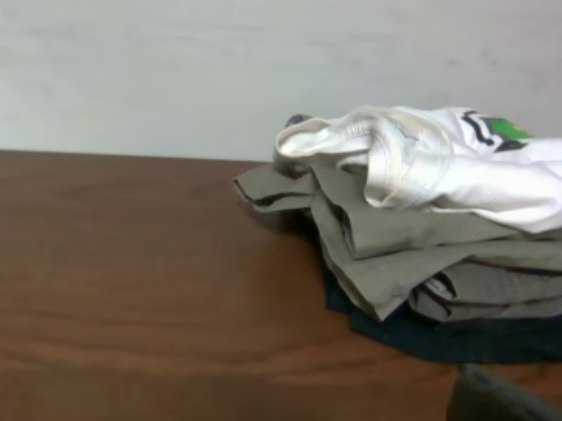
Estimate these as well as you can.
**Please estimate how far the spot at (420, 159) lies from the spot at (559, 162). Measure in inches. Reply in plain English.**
The straight-line distance between the spot at (420, 159) and the spot at (559, 162) is 4 in.

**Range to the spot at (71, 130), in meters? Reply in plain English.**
The depth of the spot at (71, 130) is 0.57 m.

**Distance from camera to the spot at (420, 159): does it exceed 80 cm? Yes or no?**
no

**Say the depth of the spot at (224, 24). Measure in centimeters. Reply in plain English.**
The depth of the spot at (224, 24) is 54 cm.

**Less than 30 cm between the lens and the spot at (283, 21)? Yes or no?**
no

